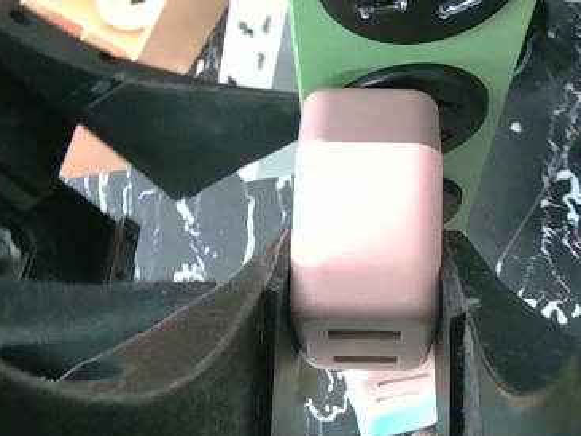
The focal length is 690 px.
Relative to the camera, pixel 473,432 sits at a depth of 6.9 cm.
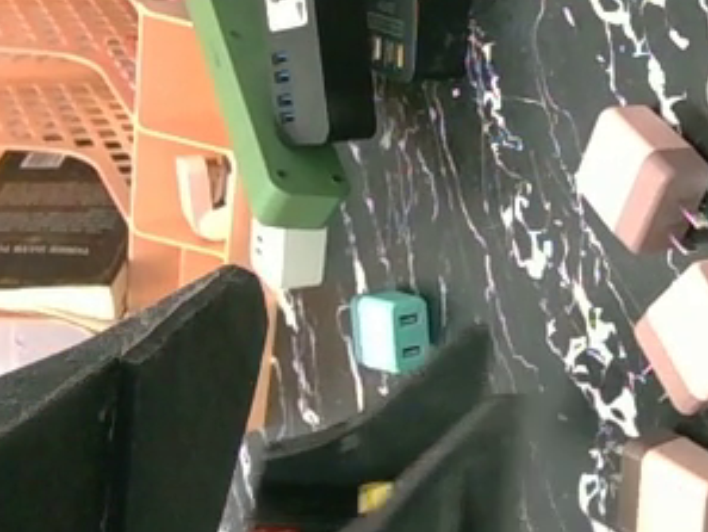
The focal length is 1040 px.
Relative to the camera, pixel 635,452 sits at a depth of 40.3 cm.
